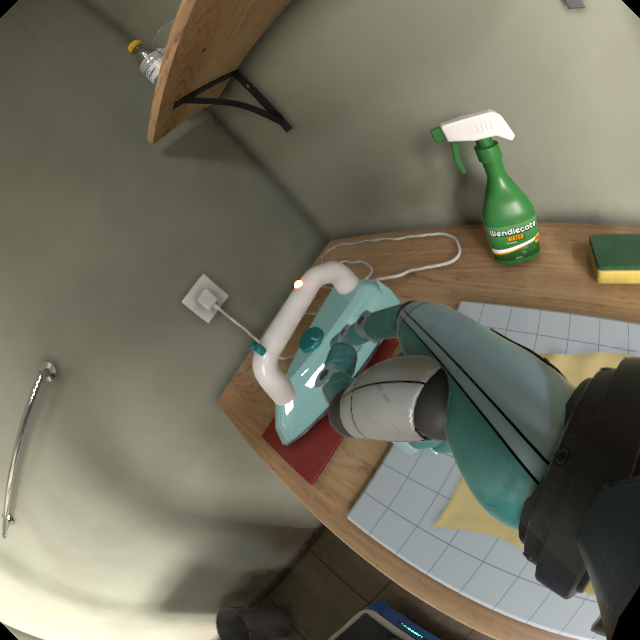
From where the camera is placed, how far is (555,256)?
271 millimetres

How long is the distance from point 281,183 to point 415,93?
0.446 meters

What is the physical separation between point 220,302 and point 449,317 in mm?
575

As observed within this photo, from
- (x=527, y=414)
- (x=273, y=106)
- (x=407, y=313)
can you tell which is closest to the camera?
(x=527, y=414)

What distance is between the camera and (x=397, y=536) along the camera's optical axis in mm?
197

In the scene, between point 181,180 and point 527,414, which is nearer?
point 527,414

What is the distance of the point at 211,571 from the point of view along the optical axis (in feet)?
2.048

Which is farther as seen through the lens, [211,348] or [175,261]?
[211,348]

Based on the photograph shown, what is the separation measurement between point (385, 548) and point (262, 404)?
34.9cm

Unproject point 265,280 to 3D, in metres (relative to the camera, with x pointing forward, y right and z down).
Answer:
(0.670, -0.141, -0.102)

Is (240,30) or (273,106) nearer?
(240,30)

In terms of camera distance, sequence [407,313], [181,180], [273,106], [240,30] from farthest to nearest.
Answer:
[181,180] → [273,106] → [240,30] → [407,313]

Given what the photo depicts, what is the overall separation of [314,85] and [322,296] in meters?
0.443

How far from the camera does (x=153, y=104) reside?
27.5 cm

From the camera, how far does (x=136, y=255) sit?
46.7 cm

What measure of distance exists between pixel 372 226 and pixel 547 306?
0.447 m

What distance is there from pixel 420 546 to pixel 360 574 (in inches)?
37.76

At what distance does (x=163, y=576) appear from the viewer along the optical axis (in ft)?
1.654

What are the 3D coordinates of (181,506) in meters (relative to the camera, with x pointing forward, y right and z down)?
(0.567, -0.406, 0.547)

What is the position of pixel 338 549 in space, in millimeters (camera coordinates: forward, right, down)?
(832, 79, 981)

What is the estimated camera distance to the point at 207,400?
1.992 feet

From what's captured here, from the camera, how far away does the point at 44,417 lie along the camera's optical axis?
34.0cm

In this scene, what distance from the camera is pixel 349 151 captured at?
44.6 cm
